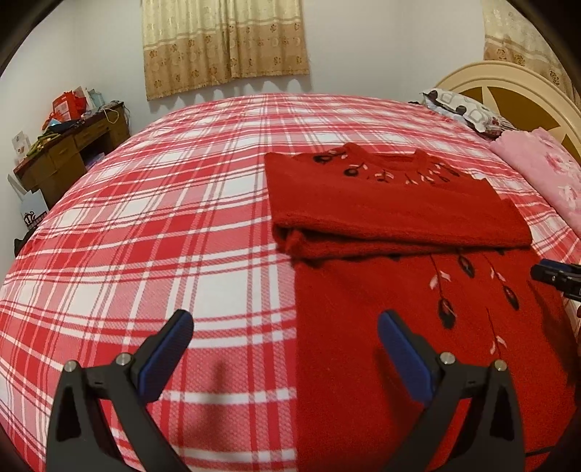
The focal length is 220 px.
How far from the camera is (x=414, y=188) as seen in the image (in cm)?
25.4

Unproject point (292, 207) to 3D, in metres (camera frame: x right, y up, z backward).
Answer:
(0.007, 0.036, -0.193)

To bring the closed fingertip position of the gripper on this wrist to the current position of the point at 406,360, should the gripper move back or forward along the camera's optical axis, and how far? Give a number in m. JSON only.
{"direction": "back", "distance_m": 0.056}

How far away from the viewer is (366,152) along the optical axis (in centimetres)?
32.7

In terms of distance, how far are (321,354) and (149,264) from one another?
0.596 feet

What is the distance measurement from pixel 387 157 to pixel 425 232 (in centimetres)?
21.0

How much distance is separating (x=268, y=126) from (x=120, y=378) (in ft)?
1.823

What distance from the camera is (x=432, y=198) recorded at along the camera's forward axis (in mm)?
234

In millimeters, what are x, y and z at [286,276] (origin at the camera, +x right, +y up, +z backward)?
(2, -23, -178)

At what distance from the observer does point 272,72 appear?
148.4 centimetres

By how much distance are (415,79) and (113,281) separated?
7.672 feet

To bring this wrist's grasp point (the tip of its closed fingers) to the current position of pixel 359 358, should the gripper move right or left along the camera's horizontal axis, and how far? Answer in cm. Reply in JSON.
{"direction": "right", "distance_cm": 4.8}

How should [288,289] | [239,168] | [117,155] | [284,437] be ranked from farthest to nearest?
[117,155], [239,168], [288,289], [284,437]

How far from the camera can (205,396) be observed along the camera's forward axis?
0.114m

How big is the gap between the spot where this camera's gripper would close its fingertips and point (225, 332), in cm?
5.2

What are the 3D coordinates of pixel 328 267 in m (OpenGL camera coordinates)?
(0.036, -0.015, -0.174)

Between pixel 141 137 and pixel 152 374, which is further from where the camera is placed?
pixel 141 137

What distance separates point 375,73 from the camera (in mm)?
1498

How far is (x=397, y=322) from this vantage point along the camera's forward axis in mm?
91

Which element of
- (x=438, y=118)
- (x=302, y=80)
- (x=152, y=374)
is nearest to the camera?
(x=152, y=374)

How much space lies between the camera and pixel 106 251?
0.694 ft

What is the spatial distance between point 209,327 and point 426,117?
1090 mm

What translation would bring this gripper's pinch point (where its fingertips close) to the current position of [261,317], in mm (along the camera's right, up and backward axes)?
(-16, -16, -24)

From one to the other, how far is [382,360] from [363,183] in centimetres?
20.9

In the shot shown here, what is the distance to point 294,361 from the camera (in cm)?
13.0

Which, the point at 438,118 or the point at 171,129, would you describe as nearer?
the point at 171,129

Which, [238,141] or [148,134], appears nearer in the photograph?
[238,141]
